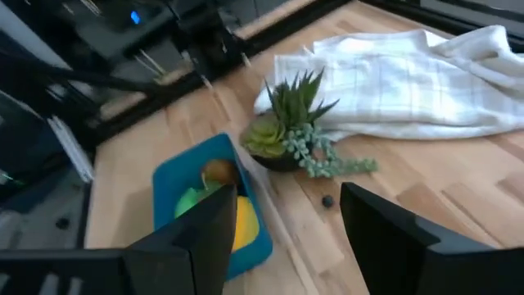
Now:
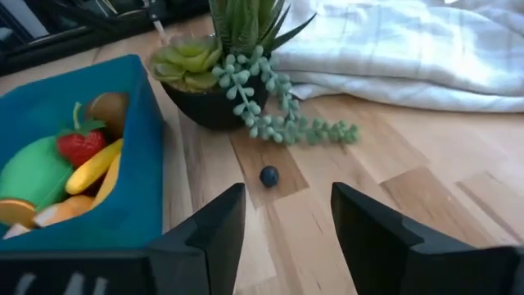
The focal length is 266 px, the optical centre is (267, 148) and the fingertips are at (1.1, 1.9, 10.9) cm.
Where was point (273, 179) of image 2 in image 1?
[330, 203]
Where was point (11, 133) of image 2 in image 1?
[165, 196]
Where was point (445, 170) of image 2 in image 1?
[434, 182]
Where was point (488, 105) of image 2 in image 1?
[460, 134]
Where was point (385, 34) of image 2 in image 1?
[386, 87]
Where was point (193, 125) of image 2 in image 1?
[265, 170]
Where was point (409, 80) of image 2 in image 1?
[406, 122]
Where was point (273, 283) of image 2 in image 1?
[342, 263]
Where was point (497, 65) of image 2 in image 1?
[465, 102]
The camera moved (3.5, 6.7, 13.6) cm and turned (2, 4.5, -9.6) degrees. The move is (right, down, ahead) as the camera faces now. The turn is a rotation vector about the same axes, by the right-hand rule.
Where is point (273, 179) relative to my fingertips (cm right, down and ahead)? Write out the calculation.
Match in image 1: (330, 203)
Lens distortion: small
With the camera's turn undone = (330, 203) rotated by (-2, -4.5, 9.6) degrees = (298, 220)
Disparity in y = 220 − 179 = 41 px
Pixels from centre = 220 − 148 = 72 px
Depth = (focal length × move down − pixels from centre × move ahead) ÷ disparity = (266 × 6.7 − 72 × 13.6) ÷ 41 = (1782.2 − 979.2) ÷ 41 = 803 ÷ 41 = 19.6 cm
Right of the camera = (x − centre x) × depth ÷ focal length = (273 − 267) × 19.6 ÷ 266 = 0.4 cm
Down from the camera = (y − centre y) × depth ÷ focal length = (179 − 148) × 19.6 ÷ 266 = 2.3 cm
Offset = (right, down, depth) − fingertips = (0.4, 2.3, 19.6) − (1.1, 1.9, 10.9) = (-0.7, 0.4, 8.7) cm
Is that point where the fingertips would close? no
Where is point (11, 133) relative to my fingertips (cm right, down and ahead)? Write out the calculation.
Match in image 1: (165, 196)
Lens distortion: small
With the camera's turn undone = (165, 196) rotated by (-2, -4.5, 9.6) degrees = (132, 187)
Disparity in x = 132 − 11 = 121 px
Pixels from centre = 132 − 267 = -135 px
Depth = (focal length × move right − pixels from centre × move ahead) ÷ disparity = (266 × 3.5 − (-135) × 13.6) ÷ 121 = (931 − (-1836)) ÷ 121 = 2767 ÷ 121 = 22.9 cm
Right of the camera ≈ -22.4 cm
Down from the camera ≈ -1.3 cm
Offset = (right, down, depth) − fingertips = (-22.4, -1.3, 22.9) − (1.1, 1.9, 10.9) = (-23.5, -3.2, 12.0) cm
Is that point where the fingertips would close? no
